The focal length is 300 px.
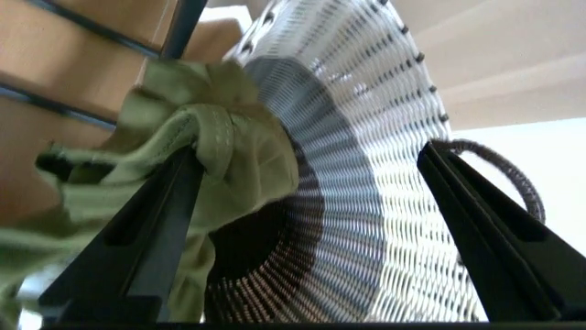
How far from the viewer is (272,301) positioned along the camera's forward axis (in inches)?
23.99

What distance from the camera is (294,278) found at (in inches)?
24.65

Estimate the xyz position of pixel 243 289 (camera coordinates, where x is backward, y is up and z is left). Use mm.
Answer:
(-640, -267, 106)

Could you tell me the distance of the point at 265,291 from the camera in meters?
0.636

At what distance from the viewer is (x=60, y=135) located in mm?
521

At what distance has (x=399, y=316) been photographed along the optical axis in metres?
0.429

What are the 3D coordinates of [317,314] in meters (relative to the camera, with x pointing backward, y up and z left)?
(-0.537, -0.271, -0.046)

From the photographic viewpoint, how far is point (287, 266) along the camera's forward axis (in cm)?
65.0

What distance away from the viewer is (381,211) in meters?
0.485

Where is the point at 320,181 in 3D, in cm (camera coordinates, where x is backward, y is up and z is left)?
(-59.6, -3.2, -5.6)

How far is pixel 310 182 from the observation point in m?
0.619

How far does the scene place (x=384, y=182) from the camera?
0.453 meters
